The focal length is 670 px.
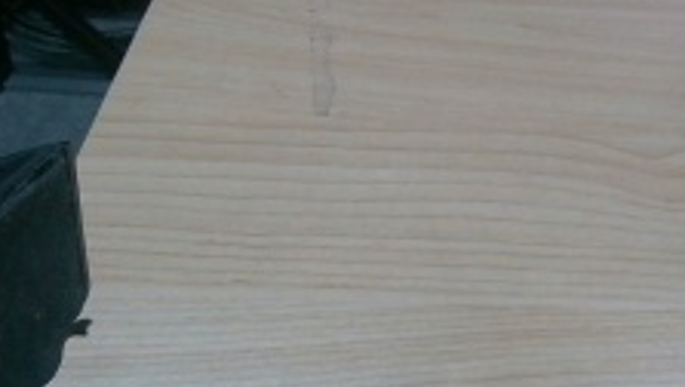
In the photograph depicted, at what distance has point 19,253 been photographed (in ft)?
0.237

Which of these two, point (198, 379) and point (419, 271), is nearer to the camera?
point (198, 379)

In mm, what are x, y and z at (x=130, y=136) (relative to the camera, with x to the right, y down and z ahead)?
(-74, -20, 231)

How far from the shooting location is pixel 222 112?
247 mm

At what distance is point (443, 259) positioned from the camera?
19.5cm

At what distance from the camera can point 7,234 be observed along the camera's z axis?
70 mm

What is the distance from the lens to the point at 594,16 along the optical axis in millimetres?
348

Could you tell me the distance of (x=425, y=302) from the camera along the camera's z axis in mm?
182

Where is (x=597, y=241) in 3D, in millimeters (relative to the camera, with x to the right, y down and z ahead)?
(78, 14, 207)

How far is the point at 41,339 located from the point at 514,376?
4.73 inches

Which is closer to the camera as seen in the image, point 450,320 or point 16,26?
point 450,320

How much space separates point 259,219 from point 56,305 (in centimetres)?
12.3

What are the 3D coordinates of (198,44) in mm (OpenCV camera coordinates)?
(-63, -65, 288)

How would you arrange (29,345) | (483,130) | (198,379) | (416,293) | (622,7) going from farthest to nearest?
1. (622,7)
2. (483,130)
3. (416,293)
4. (198,379)
5. (29,345)

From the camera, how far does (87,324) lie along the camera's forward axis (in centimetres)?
16.5

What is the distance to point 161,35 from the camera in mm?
292

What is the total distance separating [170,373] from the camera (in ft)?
0.518

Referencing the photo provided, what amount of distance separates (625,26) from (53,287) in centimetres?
33.3

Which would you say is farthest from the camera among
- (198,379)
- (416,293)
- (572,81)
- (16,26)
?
(16,26)

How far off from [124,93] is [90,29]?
1056 millimetres

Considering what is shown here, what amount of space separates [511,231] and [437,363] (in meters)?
0.058

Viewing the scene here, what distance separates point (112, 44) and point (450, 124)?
43.72 inches
